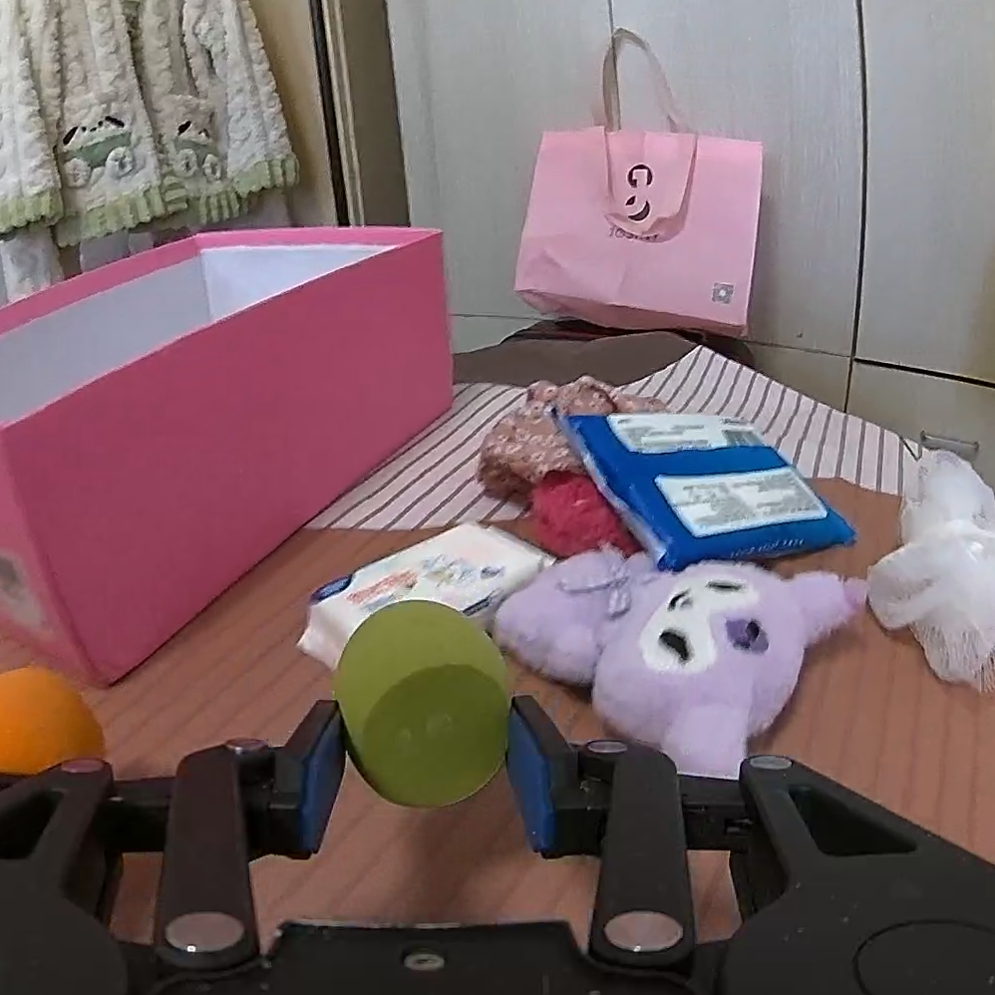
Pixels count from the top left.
If a detector's box for the green sponge landed squarely on the blue packet at (703, 483), is the box displaced to the right or left of where it belongs?
Answer:
right
If both were identical tools, which would look smaller to this wrist camera, the blue packet at (703, 483) or the green sponge?
Answer:
the blue packet
Compared with the green sponge, does the purple plush need the focus ring turned more toward infinity?
Answer:
yes
To set a cup at the far left of the pair in the image, next to which object should it go, the green sponge or the blue packet at (703, 483)?
Answer:
the green sponge
Hit the purple plush from its right side, as seen in the image: would it move toward the picture's middle?
Answer:
yes
